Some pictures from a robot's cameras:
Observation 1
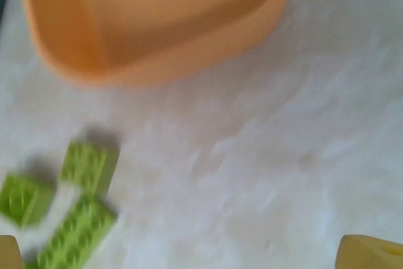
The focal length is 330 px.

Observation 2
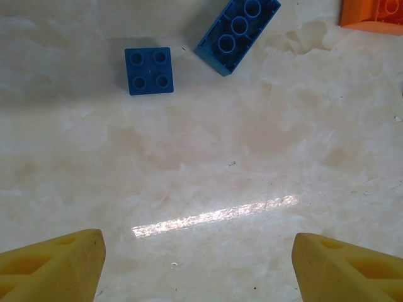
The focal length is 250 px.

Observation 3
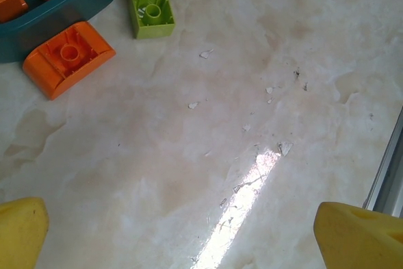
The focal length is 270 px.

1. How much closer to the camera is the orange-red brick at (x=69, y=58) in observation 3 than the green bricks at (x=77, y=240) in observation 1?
3.1 cm.
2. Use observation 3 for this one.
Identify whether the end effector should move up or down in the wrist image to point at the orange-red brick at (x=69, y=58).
Up.
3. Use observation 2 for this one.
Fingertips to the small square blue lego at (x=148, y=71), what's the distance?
12.5 cm.
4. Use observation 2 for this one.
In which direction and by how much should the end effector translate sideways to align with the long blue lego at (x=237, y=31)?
Right: 2.8 cm.
